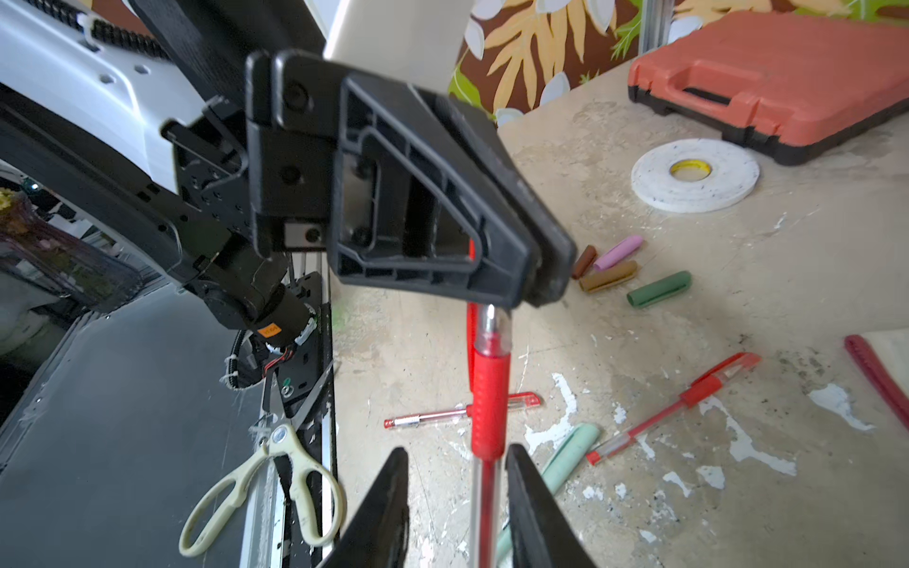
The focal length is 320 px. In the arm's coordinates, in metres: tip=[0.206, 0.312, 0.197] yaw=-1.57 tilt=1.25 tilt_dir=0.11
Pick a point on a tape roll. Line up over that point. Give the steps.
Tape roll: pixel (721, 162)
Going straight down, the gripper lands at: (530, 545)
Error right in the picture ≈ 0.275 m
Error up in the picture ≈ 0.314 m
Picture right, in the arm's axes = (cos(yaw), sin(yaw)) = (cos(-1.57), sin(-1.57)) = (0.001, -1.000)
Picture up, in the arm's axes = (-sin(yaw), cos(yaw)) = (1.000, 0.001)
Move = error right × picture right + error up × picture up = 0.275 × (0.001, -1.000) + 0.314 × (1.000, 0.001) = (0.314, -0.275) m
Target = tip + move = (0.206, 0.312) + (0.314, -0.275) = (0.520, 0.037) m
Length of the move = √(0.314² + (-0.275)²) = 0.417 m
Already lined up (within 0.02 m)? 0.417 ≥ 0.02, so no
